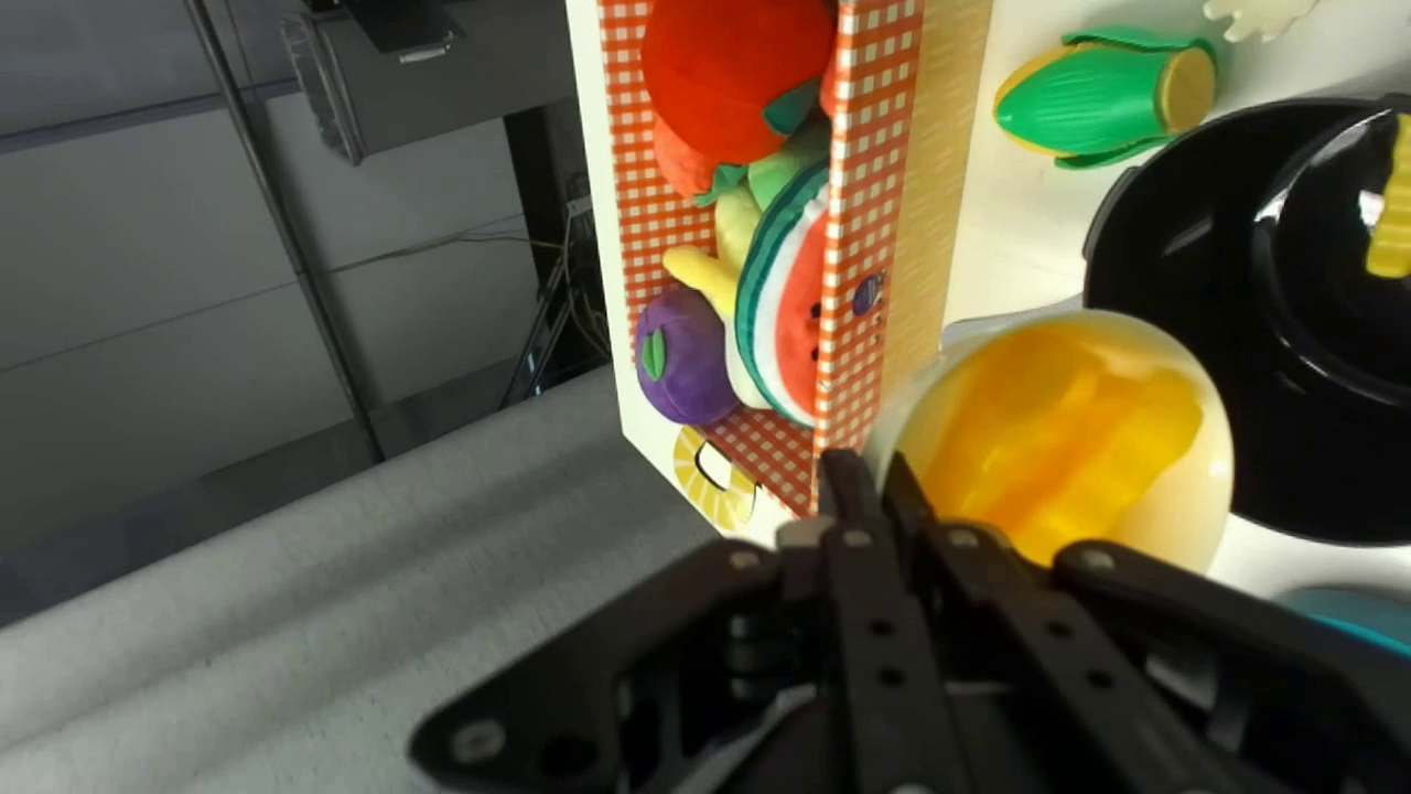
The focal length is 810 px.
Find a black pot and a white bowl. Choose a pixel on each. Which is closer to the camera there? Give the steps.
Black pot: at (1167, 236), depth ≈ 25.8 cm
White bowl: at (1202, 503), depth ≈ 18.7 cm
Depths: 18.7 < 25.8
Closer: white bowl
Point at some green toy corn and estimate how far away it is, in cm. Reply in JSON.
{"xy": [1115, 99], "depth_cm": 26.9}
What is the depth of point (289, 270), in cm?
275.5
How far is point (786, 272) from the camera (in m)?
0.362
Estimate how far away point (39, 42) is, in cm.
215.0
